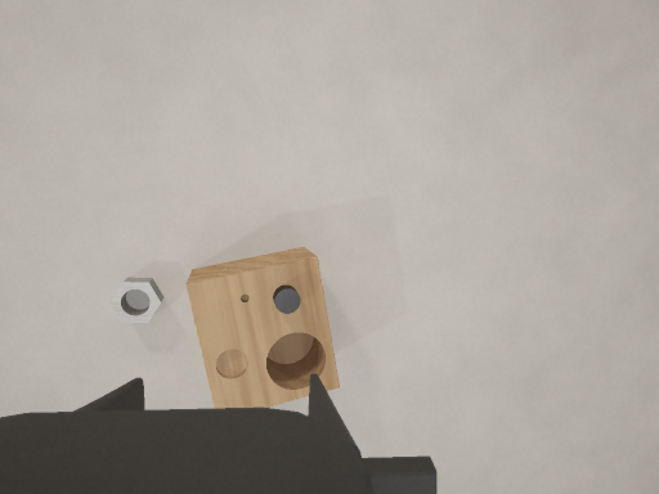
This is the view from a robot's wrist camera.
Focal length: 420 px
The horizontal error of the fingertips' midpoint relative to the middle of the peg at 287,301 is 3.3 cm.
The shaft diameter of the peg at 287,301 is 1.5 cm.
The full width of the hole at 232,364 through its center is 1.8 cm.
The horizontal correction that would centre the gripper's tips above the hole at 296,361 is 5.5 cm.
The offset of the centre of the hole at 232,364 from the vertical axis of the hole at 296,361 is 3.8 cm.
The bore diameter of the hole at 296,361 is 3.7 cm.
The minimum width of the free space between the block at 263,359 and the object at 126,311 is 2.1 cm.
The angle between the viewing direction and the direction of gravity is 16 deg.
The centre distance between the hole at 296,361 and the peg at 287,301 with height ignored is 4.1 cm.
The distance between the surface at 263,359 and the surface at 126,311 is 9.1 cm.
